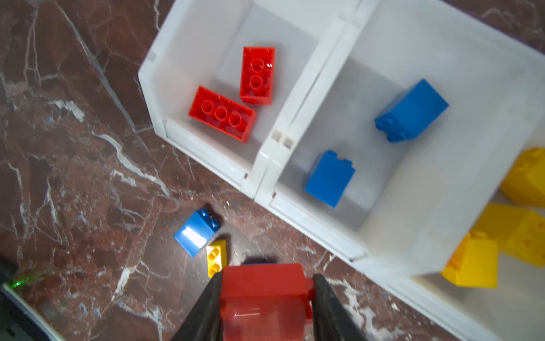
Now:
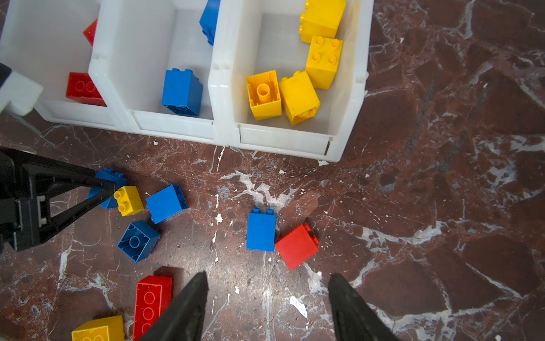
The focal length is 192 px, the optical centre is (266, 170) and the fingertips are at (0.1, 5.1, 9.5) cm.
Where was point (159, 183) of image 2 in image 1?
[252, 250]
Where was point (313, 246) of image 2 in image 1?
out of view
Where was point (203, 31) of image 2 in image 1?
[377, 122]
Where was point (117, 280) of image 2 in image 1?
[176, 324]
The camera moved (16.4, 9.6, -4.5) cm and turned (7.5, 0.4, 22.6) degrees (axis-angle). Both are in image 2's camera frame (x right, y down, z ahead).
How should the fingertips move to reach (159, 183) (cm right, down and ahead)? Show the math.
Match in image 1: (252, 250)
Lens distortion: small
Without the rotation = (252, 250) rotated by (-7.5, -0.4, -22.6) degrees = (289, 280)
Shift in x = 289 - 159 = 130 px
Pixels from centre = 289 - 266 = 23 px
Depth = (focal length * move right - pixels from centre * move ahead) / shift = (192 * 16.4 - 23 * (-4.5)) / 130 = (3148.8 - (-103.5)) / 130 = 3252.3 / 130 = 25.0 cm
Right of the camera = (x - centre x) * depth / focal length = (159 - 266) * 25.0 / 192 = -13.9 cm
Down from the camera = (y - centre y) * depth / focal length = (183 - 170) * 25.0 / 192 = 1.7 cm
From the fingertips = (right, down, depth) - fingertips = (-13.9, 1.7, 25.0) - (0.1, 5.1, 9.5) = (-14.0, -3.4, 15.5) cm
Between the fingers? no
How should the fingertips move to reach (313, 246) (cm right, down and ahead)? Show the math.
Match in image 1: out of view, so can't triangulate
Estimated depth ≈ 21.0 cm
Right of the camera ≈ 5.1 cm
Down from the camera ≈ 7.7 cm
From the fingertips = (right, down, depth) - fingertips = (5.1, 7.7, 21.0) - (0.1, 5.1, 9.5) = (5.0, 2.6, 11.5) cm
Between the fingers? no
